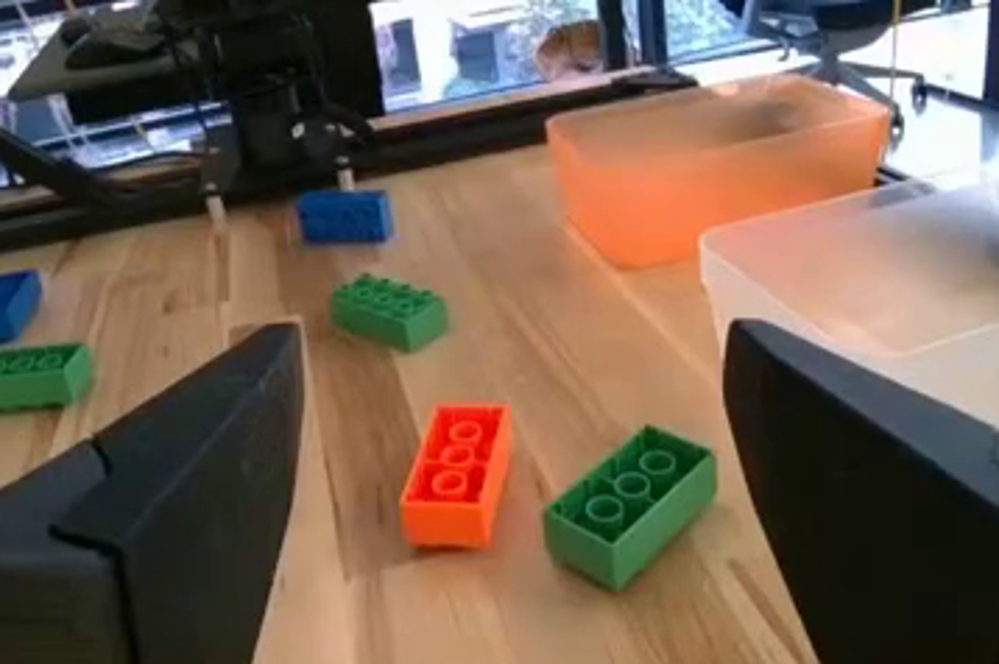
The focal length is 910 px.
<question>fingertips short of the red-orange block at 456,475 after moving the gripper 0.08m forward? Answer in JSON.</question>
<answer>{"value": true}</answer>
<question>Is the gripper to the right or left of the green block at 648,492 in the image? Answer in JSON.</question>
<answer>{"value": "left"}</answer>
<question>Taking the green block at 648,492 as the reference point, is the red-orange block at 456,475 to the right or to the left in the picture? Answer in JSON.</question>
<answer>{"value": "left"}</answer>
